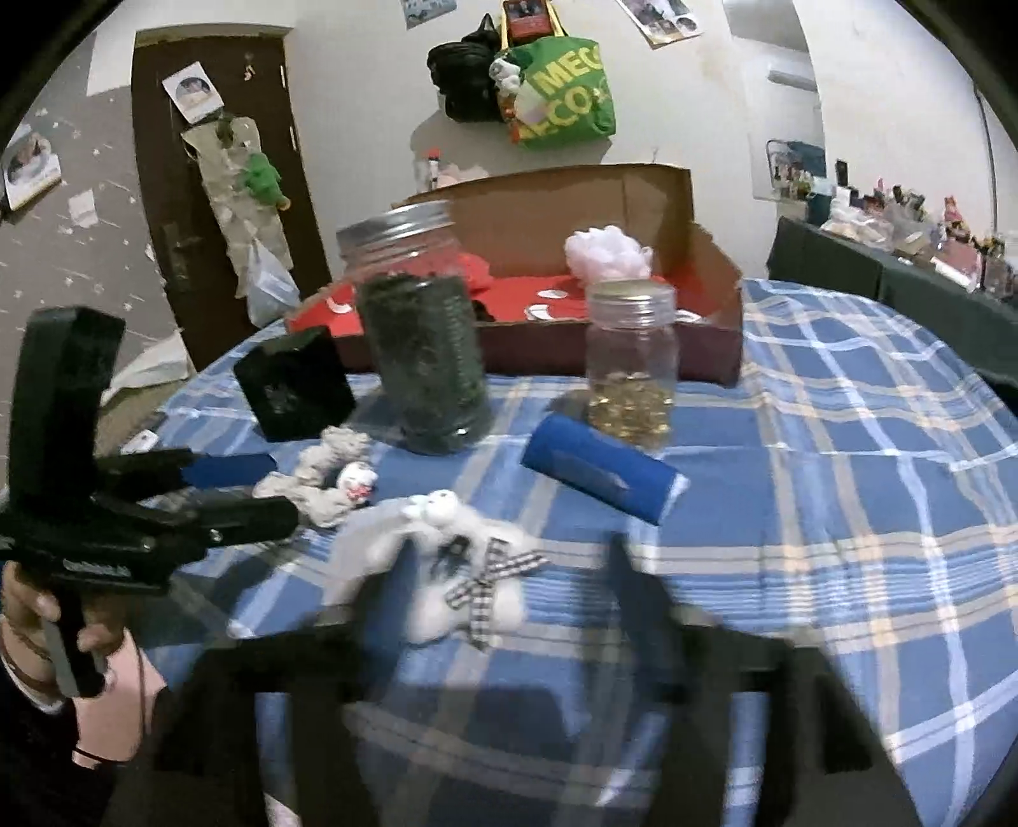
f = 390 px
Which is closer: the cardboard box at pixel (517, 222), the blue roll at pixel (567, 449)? The blue roll.
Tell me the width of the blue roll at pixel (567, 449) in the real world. 2.7 centimetres.
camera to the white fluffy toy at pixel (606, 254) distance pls 33.6 centimetres.
